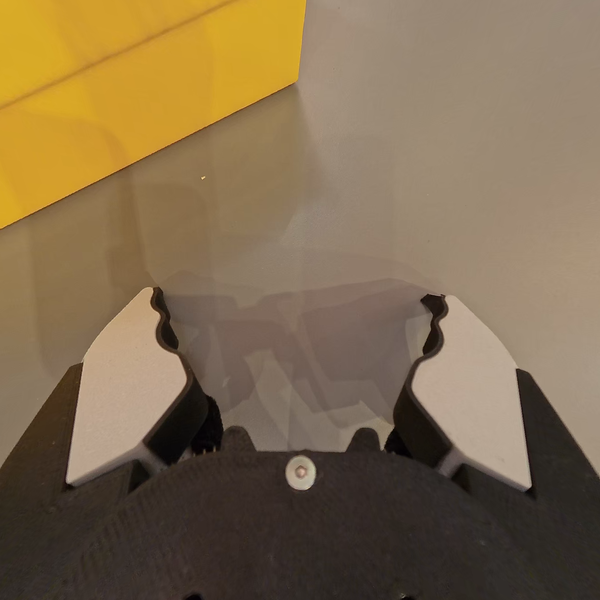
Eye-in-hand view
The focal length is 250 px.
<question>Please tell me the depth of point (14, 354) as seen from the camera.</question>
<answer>About 0.127 m from the camera.</answer>
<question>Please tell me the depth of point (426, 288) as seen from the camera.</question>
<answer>About 0.136 m from the camera.</answer>
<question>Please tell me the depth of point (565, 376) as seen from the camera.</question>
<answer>About 0.131 m from the camera.</answer>
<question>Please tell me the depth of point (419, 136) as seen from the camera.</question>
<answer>About 0.146 m from the camera.</answer>
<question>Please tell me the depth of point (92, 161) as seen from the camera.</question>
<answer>About 0.124 m from the camera.</answer>
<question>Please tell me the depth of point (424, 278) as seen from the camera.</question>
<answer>About 0.136 m from the camera.</answer>
